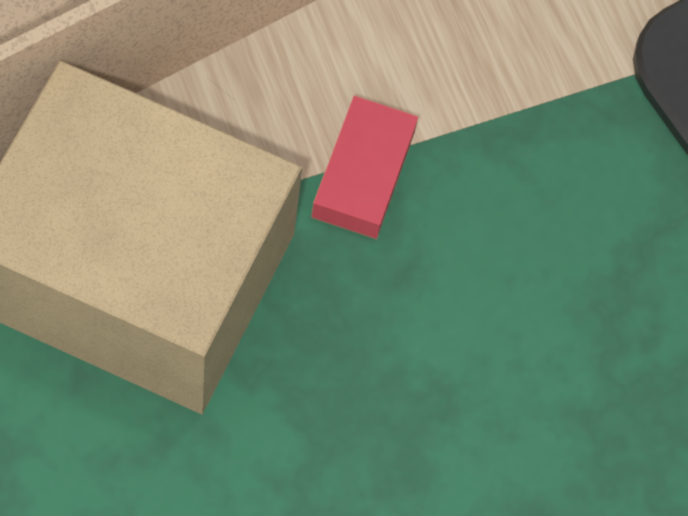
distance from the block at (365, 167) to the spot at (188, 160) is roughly 8.4 cm
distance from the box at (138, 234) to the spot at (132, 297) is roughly 2.3 cm
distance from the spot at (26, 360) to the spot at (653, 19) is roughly 27.5 cm
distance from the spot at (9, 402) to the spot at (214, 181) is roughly 11.1 cm
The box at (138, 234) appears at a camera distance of 74.9 cm.
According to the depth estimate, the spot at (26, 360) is 79.2 cm from the camera.
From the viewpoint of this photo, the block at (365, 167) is 81.7 cm away.
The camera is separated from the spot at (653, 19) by 85.5 cm.
